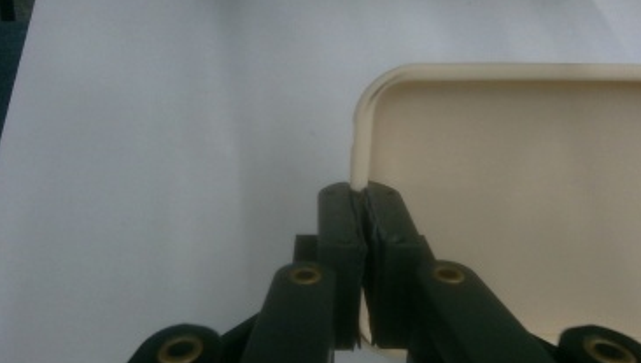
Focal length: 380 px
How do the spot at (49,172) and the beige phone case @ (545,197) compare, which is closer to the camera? The beige phone case @ (545,197).
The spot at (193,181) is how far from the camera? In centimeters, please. Roughly 17.7cm.
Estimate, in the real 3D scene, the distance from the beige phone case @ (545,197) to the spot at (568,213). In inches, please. Roughly 0.3in.
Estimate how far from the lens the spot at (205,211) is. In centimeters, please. Roughly 17.2cm.
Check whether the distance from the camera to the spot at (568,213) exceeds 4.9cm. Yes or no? Yes.
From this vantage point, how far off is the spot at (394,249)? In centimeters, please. Roughly 6.9cm.
